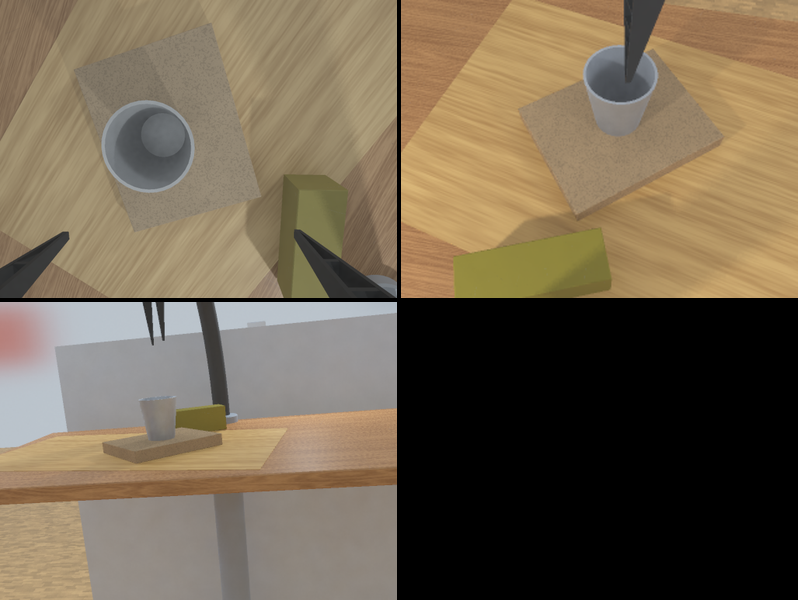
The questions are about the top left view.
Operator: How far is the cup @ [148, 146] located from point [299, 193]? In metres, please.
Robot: 0.176 metres.
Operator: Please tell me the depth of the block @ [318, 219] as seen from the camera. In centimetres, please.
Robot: 30.5 centimetres.
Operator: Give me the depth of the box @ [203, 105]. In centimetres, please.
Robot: 32.4 centimetres.
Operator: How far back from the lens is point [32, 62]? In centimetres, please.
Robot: 34.8 centimetres.
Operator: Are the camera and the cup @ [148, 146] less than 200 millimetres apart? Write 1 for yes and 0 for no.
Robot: 0
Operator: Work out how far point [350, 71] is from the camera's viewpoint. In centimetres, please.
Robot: 33.6 centimetres.
